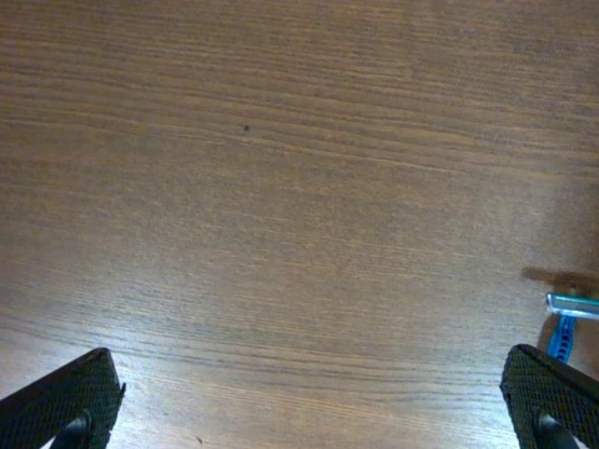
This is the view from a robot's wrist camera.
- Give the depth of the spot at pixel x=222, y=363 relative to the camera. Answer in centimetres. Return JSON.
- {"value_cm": 30.0}
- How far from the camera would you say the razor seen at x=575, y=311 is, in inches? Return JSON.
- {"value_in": 9.3}
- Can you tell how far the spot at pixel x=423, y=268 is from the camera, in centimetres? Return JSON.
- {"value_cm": 26.4}
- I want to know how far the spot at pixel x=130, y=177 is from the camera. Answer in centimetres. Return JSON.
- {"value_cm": 27.8}
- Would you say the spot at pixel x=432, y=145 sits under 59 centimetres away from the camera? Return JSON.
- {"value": true}
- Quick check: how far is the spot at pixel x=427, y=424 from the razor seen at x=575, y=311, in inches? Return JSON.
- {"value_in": 5.1}
